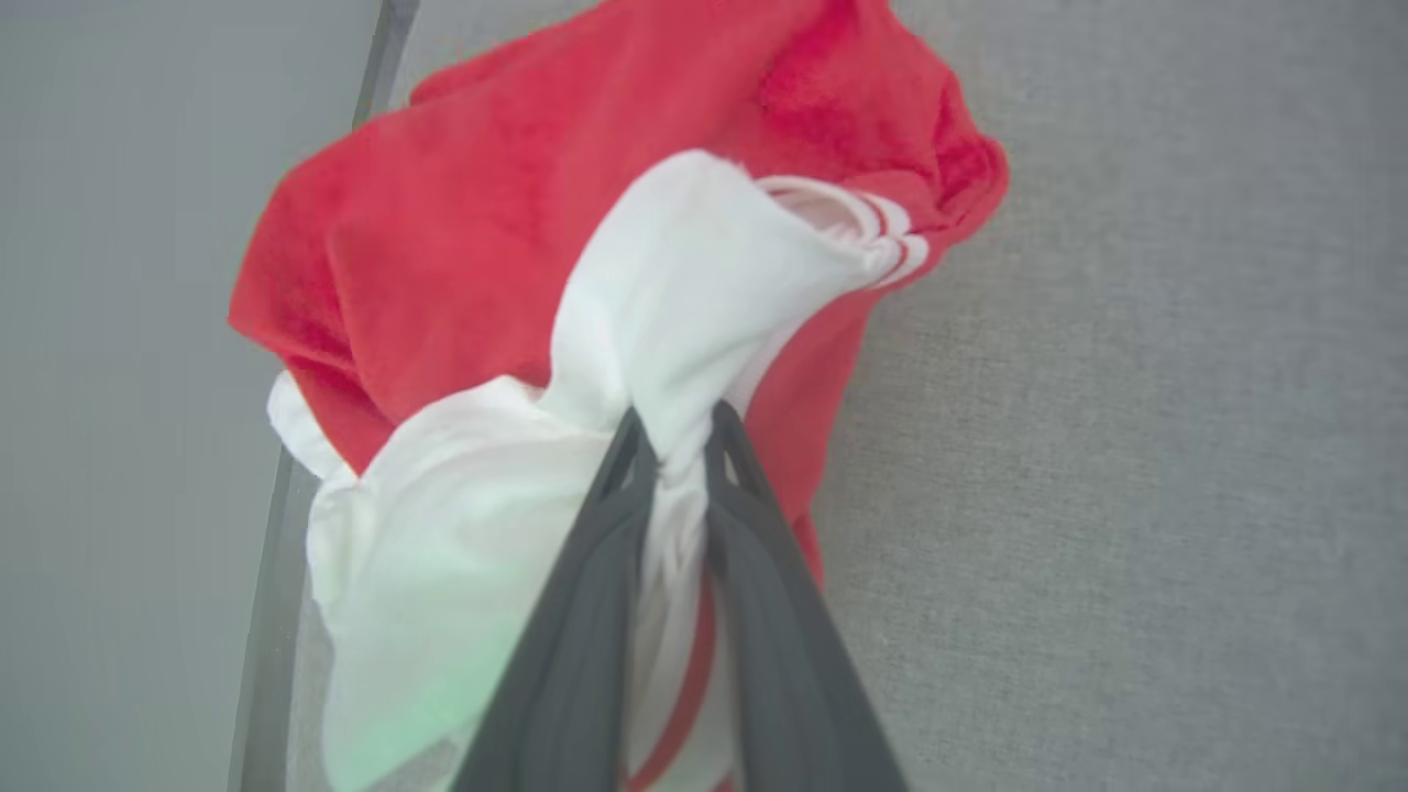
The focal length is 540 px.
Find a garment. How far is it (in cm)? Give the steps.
Location: (422, 232)
Opposite edges: (234, 324), (949, 72)
Size in the image = sqrt((949 - 234)**2 + (324 - 72)**2) = 758 px
True size ~ 23.6 cm
Distance from the camera = focal length * true size / size in the image = 540 * 23.6 / 758 = 16.8 cm
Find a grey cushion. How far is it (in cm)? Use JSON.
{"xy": [1112, 504], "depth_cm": 16.7}
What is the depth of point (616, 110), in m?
0.151
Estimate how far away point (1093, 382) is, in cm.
17.1
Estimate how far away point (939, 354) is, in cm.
17.7
